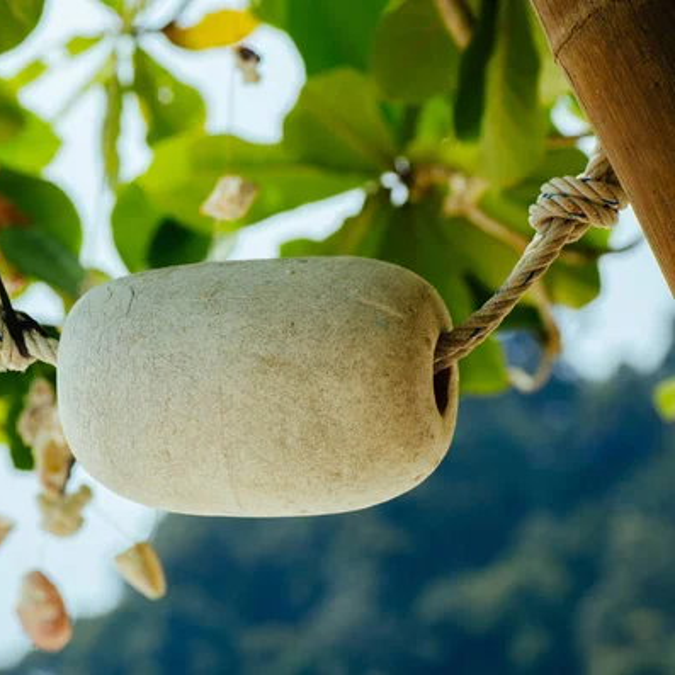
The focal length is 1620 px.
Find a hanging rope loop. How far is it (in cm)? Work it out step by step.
Position in the image: (544, 249)
Opposite edges: (436, 371), (611, 165)
Span in the image = √((611 − 436)² + (371 − 165)²) = 270 px
True span ≈ 9.6 cm
Depth = focal length × true span / span in the image = 1620 × 9.6 / 270 = 57.6 cm
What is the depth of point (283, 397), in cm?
58.8
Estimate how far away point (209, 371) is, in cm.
59.5
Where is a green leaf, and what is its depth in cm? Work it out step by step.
Position in the image: (245, 160)
Opposite edges: (140, 177), (366, 181)
Span in the image = √((366 − 140)² + (181 − 177)²) = 226 px
True span ≈ 14.0 cm
Depth = focal length × true span / span in the image = 1620 × 14.0 / 226 = 100.4 cm
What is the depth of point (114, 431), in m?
0.61
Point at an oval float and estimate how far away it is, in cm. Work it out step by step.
Position in the image: (259, 386)
Opposite edges: (58, 390), (456, 383)
Span in the image = √((456 − 58)² + (390 − 383)²) = 398 px
True span ≈ 14.7 cm
Depth = focal length × true span / span in the image = 1620 × 14.7 / 398 = 59.8 cm
